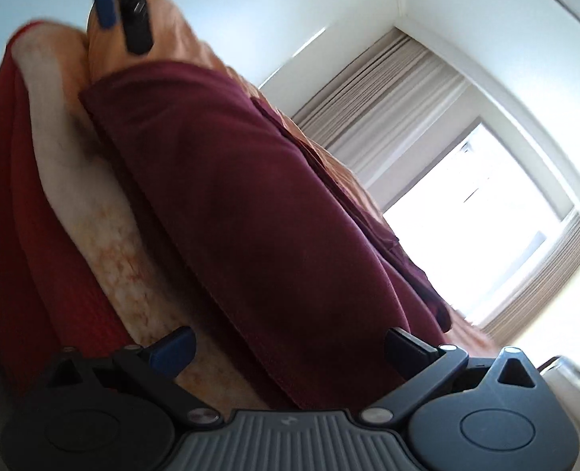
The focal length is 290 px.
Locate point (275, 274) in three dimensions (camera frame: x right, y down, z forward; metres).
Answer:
(-0.008, 0.020, 0.150)

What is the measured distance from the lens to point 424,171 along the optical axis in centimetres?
271.9

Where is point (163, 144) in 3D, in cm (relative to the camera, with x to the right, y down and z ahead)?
(-8.1, -6.0, 17.2)

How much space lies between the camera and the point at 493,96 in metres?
2.192

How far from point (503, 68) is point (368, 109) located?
1.530 meters

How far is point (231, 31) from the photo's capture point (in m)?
1.638

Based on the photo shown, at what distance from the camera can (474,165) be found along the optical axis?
314.1cm

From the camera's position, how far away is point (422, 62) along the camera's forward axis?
8.488 feet

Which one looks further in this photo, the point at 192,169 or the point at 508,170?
the point at 508,170

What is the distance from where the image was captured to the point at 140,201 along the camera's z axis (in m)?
0.175

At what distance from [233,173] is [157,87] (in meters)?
0.107

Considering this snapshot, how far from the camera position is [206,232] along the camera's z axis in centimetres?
15.6

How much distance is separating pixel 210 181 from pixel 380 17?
3323 mm

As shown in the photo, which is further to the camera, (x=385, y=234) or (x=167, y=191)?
(x=385, y=234)

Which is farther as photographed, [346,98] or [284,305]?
[346,98]

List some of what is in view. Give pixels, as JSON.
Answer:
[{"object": "red cover", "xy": [27, 204]}]

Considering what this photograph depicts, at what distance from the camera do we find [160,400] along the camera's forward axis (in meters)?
0.058

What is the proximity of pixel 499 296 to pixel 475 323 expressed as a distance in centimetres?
36.3
